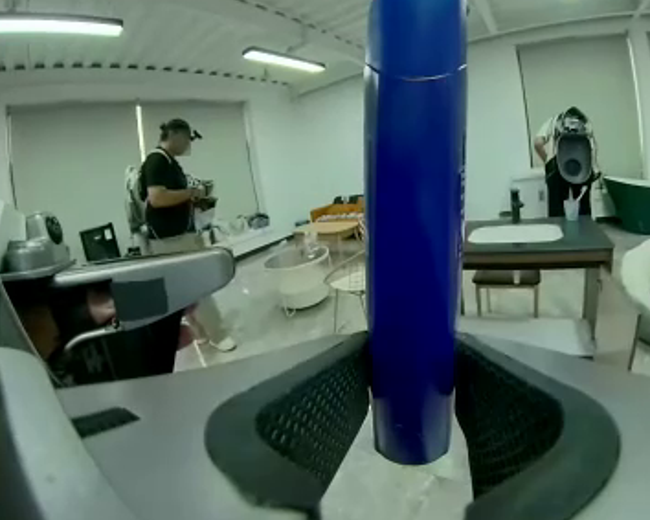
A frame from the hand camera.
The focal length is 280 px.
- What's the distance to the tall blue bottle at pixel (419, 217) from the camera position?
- 7.7 cm
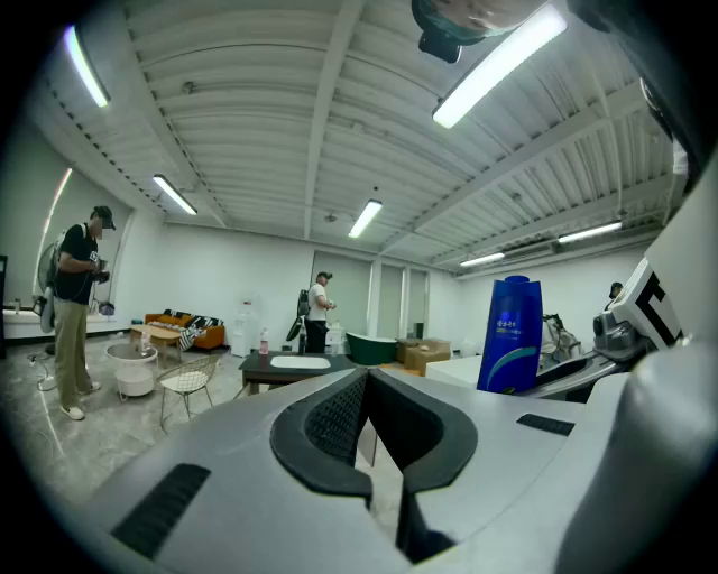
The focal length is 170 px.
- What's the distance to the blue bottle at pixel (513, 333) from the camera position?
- 12.6 cm
